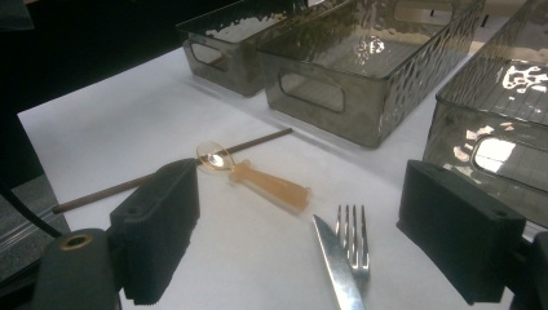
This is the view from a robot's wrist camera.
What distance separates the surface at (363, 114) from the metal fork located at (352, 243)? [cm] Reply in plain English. Going straight from the surface at (363, 114) to the metal fork located at (352, 243) covers 11.4 cm.
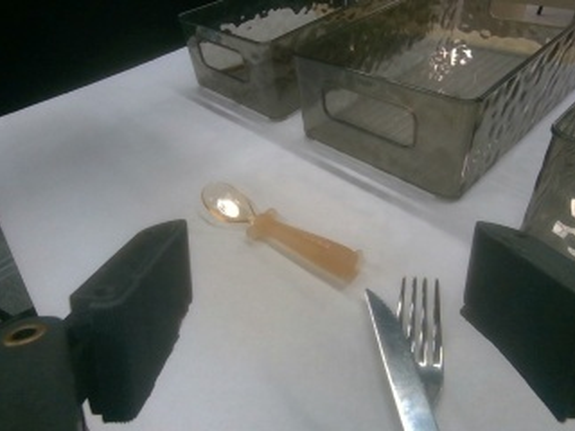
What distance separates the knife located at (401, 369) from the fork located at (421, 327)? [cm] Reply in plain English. Going straight from the knife located at (401, 369) to the fork located at (421, 327) covers 2.9 cm.
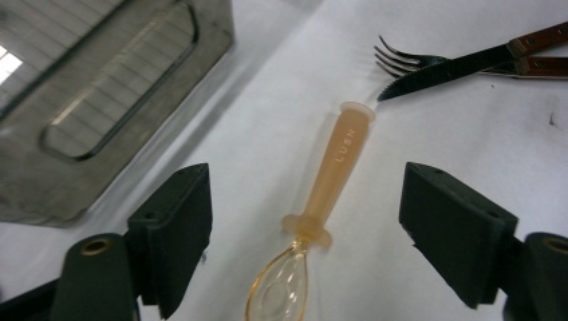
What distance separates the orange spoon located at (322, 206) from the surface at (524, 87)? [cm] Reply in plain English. Going straight from the orange spoon located at (322, 206) to the surface at (524, 87) covers 16.5 cm.
